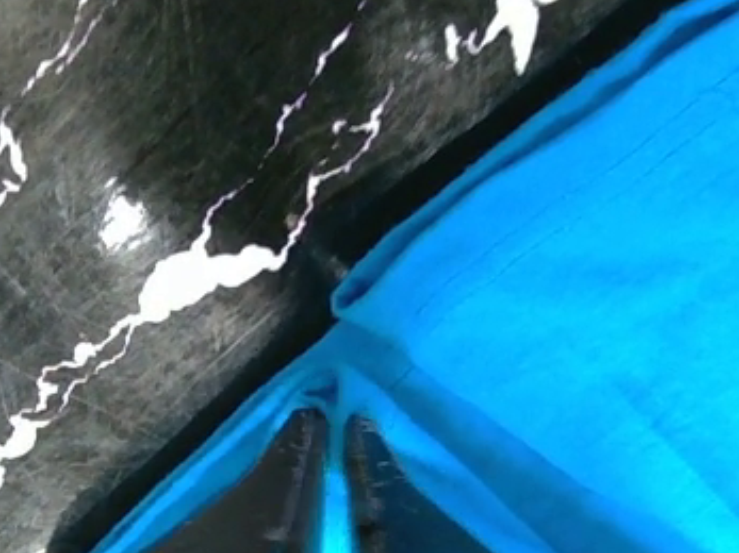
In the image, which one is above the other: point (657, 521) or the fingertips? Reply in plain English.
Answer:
In the image, the fingertips are above point (657, 521).
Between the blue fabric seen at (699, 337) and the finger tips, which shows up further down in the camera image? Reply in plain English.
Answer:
The finger tips are further down in the camera image.
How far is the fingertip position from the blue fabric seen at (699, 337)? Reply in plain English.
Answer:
Distance is 8.3 cm.
